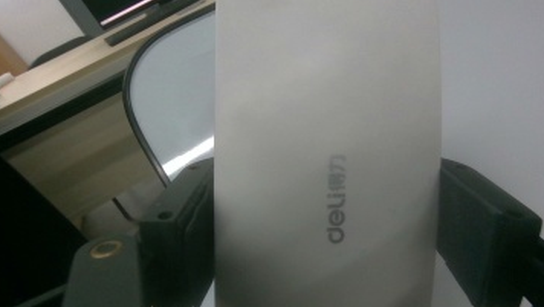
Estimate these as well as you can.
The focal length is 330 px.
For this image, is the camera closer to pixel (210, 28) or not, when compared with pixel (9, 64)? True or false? true
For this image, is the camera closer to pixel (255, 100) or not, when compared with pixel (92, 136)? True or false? true
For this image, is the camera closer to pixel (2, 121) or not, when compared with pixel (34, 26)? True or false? true
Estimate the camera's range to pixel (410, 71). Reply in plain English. 88 mm from the camera.
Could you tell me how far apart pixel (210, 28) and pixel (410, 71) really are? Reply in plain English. About 101 mm.
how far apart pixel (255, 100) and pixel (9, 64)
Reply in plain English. They're about 4513 mm apart.
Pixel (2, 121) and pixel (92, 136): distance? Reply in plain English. Approximately 282 mm.
